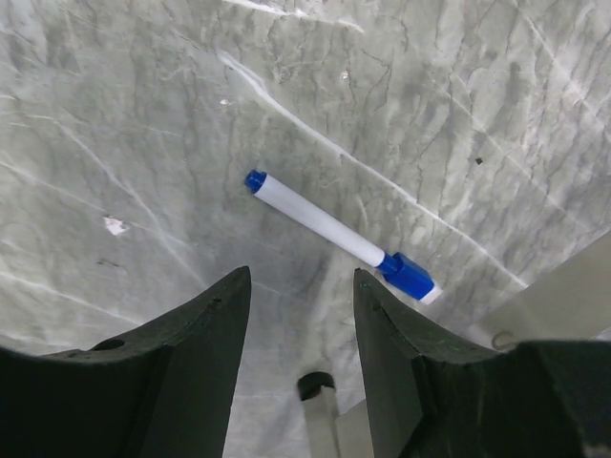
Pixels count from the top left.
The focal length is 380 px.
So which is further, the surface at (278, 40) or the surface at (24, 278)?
surface at (24, 278)
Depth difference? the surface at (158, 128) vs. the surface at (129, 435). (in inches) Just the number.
3.0
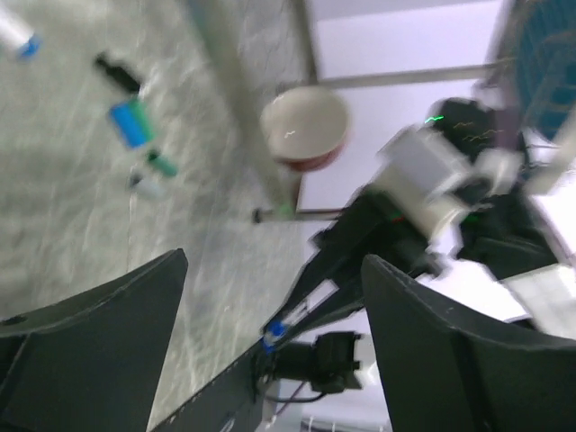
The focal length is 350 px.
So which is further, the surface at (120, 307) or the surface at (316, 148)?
surface at (316, 148)
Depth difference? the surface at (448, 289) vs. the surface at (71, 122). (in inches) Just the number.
22.7
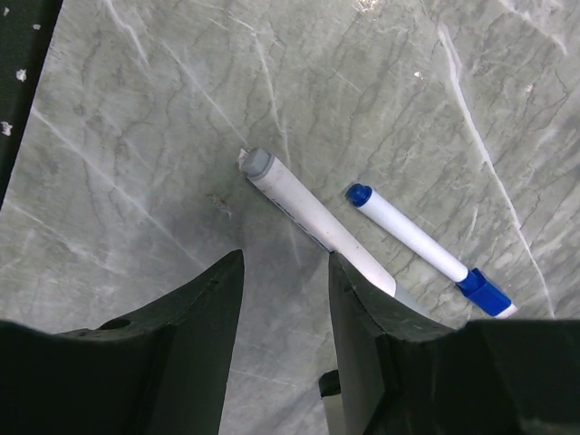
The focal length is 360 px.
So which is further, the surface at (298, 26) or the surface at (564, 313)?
surface at (564, 313)
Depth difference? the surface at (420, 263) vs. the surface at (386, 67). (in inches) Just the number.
1.9
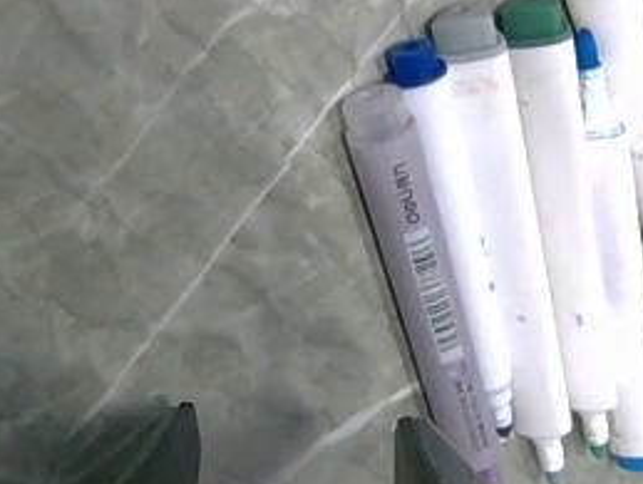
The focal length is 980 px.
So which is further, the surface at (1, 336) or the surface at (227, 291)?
surface at (227, 291)
